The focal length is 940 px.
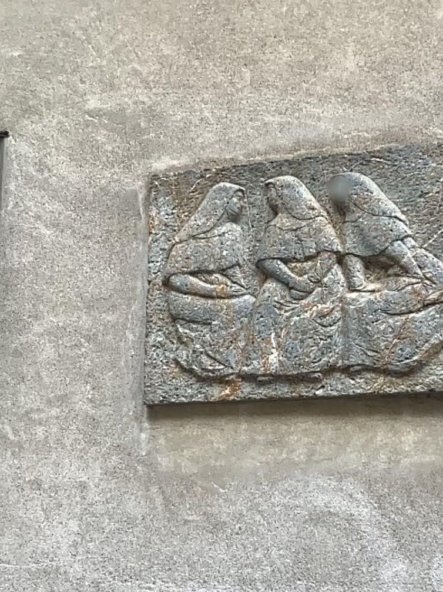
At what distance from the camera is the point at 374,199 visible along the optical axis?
2.16 metres

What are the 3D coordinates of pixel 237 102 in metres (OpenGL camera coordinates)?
(0.04, 0.48, -2.37)

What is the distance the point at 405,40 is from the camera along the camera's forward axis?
2261 mm

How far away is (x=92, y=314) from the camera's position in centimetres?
235

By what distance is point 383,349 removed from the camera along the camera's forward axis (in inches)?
81.3

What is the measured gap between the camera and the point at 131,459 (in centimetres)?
223

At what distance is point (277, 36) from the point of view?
2378 millimetres

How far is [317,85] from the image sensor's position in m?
2.31

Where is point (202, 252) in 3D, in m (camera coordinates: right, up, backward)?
(-0.04, 0.10, -2.26)

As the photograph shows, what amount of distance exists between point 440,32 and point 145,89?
2.49 ft

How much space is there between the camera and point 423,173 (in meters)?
2.15

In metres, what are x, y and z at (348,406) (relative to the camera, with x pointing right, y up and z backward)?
(0.28, -0.25, -2.08)

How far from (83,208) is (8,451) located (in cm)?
63

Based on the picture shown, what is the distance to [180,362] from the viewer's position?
7.28 ft
